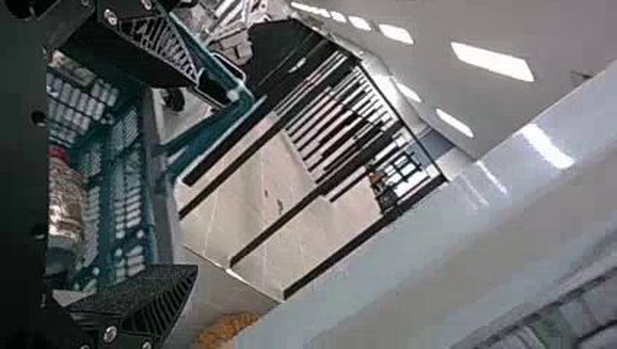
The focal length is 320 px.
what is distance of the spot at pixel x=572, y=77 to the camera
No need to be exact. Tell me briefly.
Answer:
Relative to the camera, the spot at pixel x=572, y=77 sits at a depth of 268 centimeters.
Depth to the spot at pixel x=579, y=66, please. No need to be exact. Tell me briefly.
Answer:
Measured from the camera, the spot at pixel x=579, y=66 is 253 centimeters away.
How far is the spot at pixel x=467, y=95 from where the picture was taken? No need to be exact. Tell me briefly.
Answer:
From the viewpoint of this photo, the spot at pixel x=467, y=95 is 429 centimeters away.
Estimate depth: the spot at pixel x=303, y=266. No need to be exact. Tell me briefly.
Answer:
The camera is separated from the spot at pixel x=303, y=266 by 166 centimeters.
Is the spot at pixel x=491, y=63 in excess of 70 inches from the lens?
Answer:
yes
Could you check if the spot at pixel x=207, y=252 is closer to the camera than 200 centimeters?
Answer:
yes
